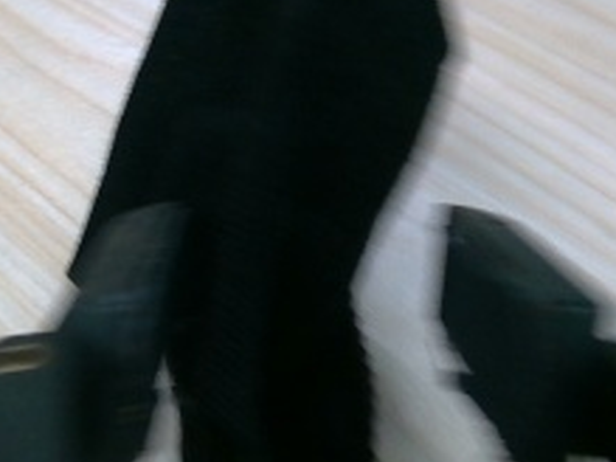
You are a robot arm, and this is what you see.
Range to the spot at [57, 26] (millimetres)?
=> 165 millimetres
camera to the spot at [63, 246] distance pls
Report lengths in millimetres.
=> 141 millimetres
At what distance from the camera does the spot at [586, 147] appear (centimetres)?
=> 15.8 centimetres
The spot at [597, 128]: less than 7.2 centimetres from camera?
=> no
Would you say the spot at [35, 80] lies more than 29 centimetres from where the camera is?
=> no
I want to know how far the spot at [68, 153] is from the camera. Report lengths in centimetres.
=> 15.0 centimetres
